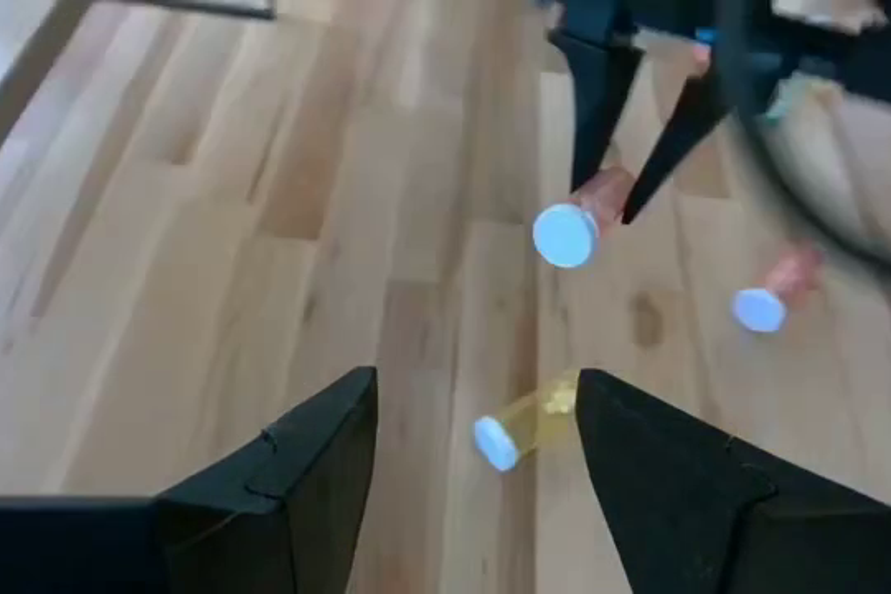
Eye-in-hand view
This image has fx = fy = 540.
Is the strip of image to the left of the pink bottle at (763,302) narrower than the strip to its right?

no

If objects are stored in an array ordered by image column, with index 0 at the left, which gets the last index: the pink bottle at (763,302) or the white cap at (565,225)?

the pink bottle

